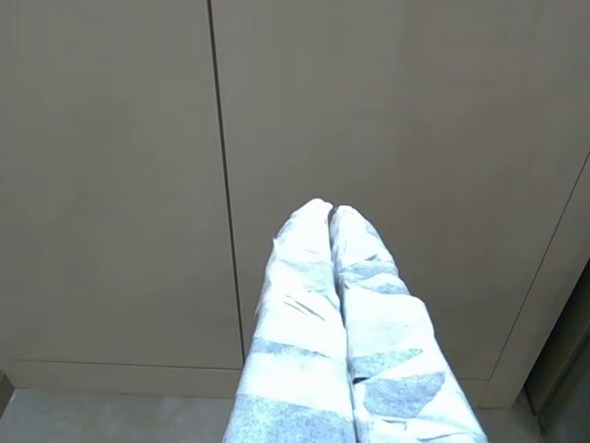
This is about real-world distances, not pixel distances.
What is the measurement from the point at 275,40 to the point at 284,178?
214mm

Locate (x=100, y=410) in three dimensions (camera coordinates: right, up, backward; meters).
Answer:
(-0.447, -0.434, -1.222)

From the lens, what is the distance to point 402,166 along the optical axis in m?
0.820

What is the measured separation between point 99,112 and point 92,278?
0.368m

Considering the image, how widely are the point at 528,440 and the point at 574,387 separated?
186 mm

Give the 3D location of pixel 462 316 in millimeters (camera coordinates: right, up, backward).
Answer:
(306, -174, -1003)

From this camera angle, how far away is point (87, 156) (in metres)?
0.859

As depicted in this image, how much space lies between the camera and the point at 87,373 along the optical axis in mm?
1239

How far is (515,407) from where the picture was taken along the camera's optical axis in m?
1.131

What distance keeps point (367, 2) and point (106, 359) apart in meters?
0.926

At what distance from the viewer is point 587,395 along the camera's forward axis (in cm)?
94.8

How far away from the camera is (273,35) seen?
71.8 cm

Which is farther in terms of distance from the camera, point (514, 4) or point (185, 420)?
point (185, 420)

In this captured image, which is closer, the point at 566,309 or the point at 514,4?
the point at 514,4

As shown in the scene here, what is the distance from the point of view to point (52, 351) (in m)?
1.195

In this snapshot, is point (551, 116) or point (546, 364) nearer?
point (551, 116)

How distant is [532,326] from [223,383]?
662mm

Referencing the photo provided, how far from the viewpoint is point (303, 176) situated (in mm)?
848

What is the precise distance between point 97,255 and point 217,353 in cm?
34.1

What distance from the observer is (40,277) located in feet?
3.420

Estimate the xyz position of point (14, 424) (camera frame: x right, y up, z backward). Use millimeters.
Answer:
(-644, -464, -1209)
